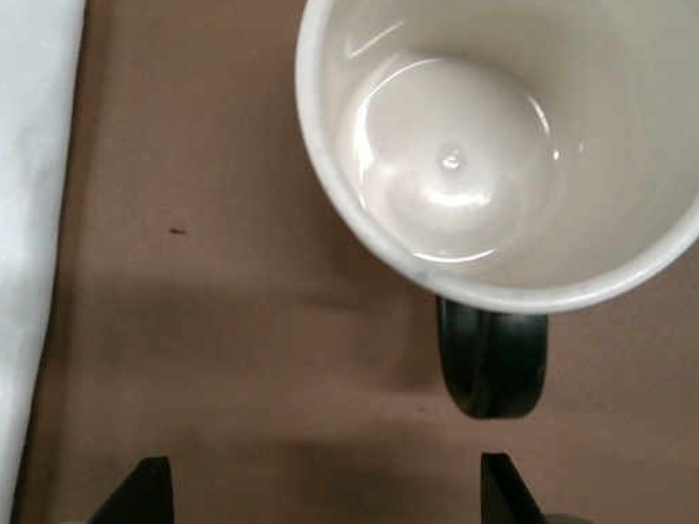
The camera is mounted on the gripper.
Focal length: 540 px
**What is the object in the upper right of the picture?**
It is a mug with a white inside and a dark handle.

**Is it more than 0.4 metres from the camera to the mug @ (523, 120)?**
No

**depth of the spot at pixel (259, 93)
A rough figure will do.**
0.20 metres

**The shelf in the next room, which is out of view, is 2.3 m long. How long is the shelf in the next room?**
The shelf in the next room is 2.3 m long.

**Estimate depth: the spot at pixel (152, 475). A rough figure will do.**
0.14 metres

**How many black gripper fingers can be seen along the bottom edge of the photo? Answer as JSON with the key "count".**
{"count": 2}

**Quick one: the spot at pixel (527, 370) or the spot at pixel (332, 222), which is farther out from the camera?**
The spot at pixel (332, 222)

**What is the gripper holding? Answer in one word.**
Nothing

